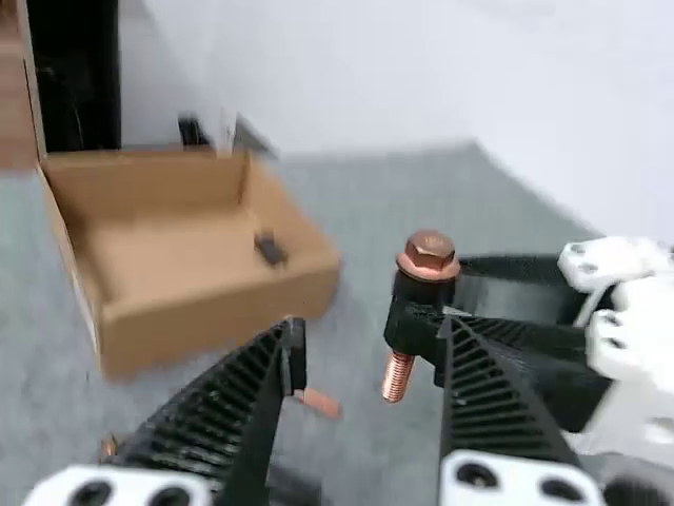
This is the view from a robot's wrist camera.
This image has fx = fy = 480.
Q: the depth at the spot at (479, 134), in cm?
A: 77.8 cm
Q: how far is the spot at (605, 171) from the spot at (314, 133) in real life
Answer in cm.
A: 60.3 cm
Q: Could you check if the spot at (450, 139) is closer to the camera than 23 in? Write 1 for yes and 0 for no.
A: 0
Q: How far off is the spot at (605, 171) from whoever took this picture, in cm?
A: 65.2 cm
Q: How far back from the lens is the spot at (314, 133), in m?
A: 1.075 m
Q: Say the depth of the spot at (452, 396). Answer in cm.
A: 9.6 cm
